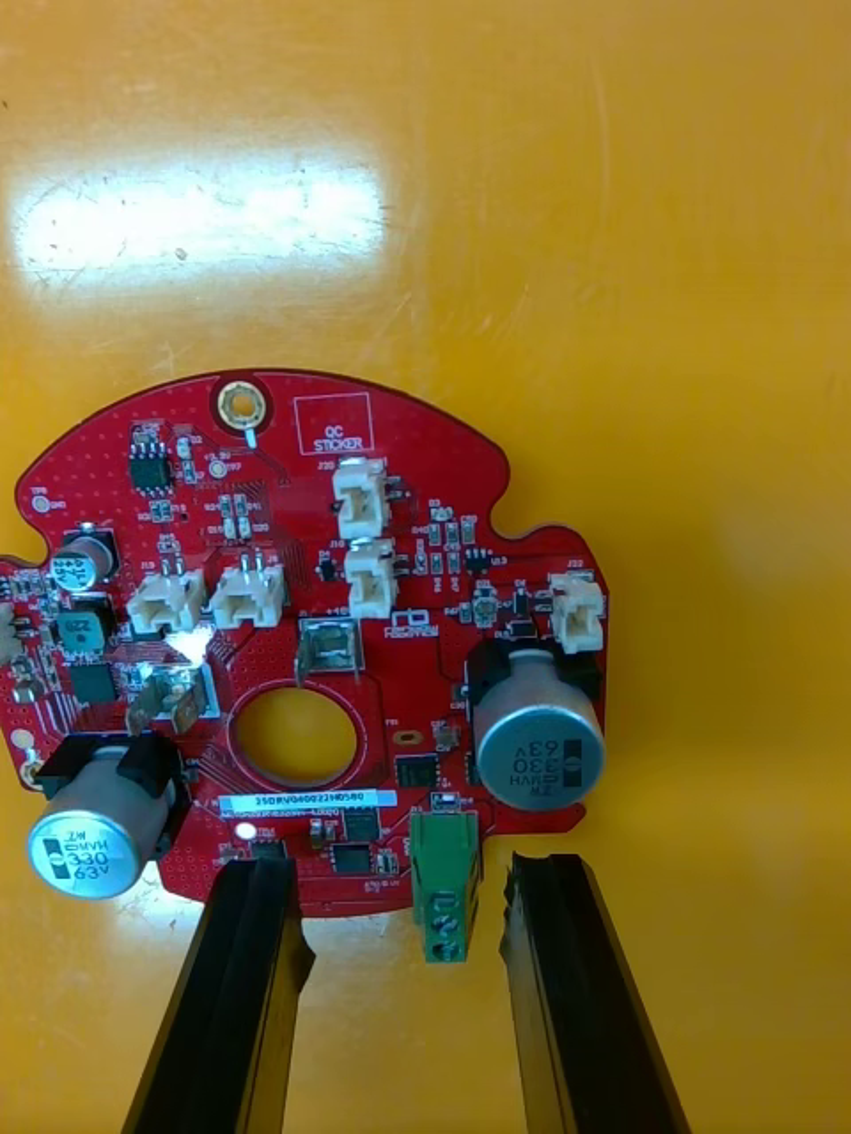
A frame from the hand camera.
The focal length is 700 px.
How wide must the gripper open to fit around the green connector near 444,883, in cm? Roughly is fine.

roughly 1 cm

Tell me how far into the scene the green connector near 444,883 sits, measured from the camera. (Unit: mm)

Somewhere near 101 mm.

